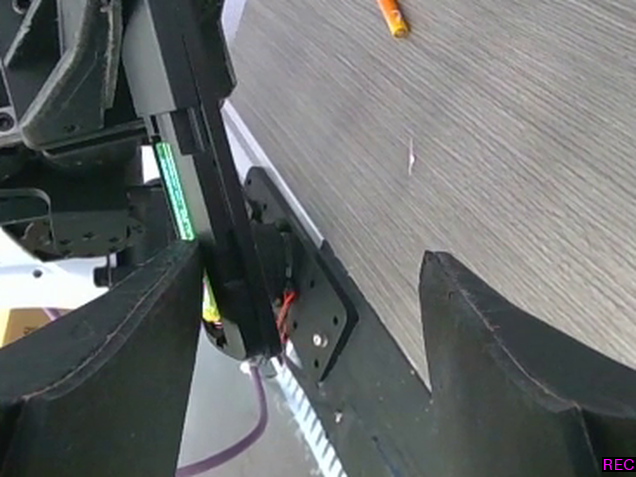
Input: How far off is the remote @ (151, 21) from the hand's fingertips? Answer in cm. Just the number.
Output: 6.0
